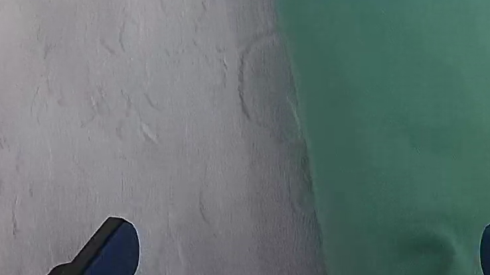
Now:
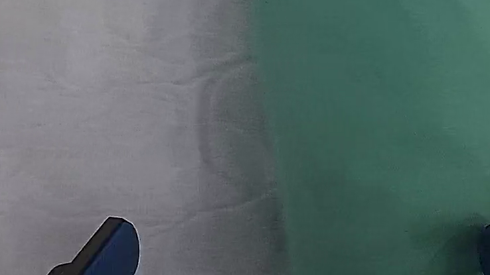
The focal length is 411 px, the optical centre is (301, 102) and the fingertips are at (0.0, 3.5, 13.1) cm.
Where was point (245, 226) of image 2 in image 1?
[281, 167]
